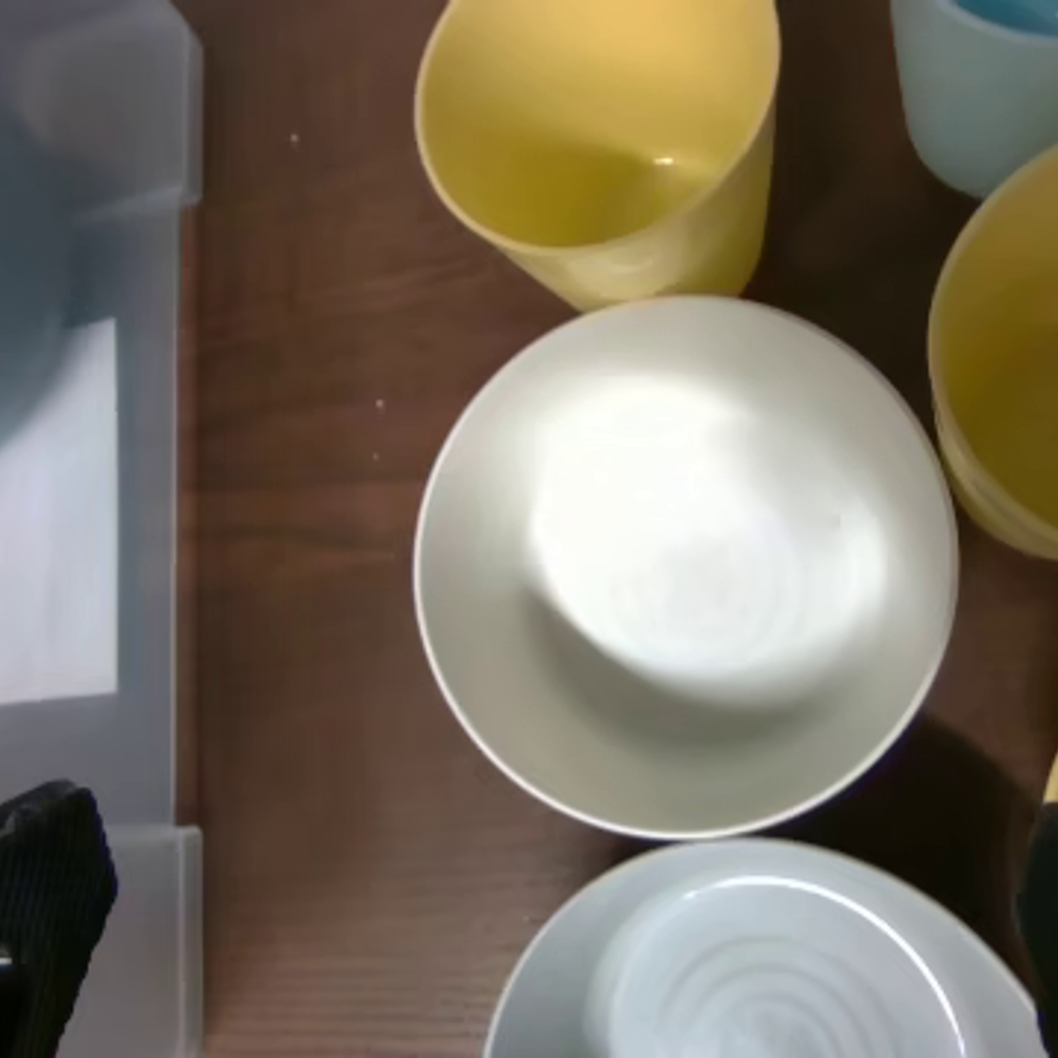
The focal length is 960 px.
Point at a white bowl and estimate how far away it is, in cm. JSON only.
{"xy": [686, 539], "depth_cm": 25.2}
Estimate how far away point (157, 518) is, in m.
0.30
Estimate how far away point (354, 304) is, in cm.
29.5
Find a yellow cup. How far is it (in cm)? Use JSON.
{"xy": [595, 101], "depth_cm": 24.2}
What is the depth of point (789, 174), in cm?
26.0
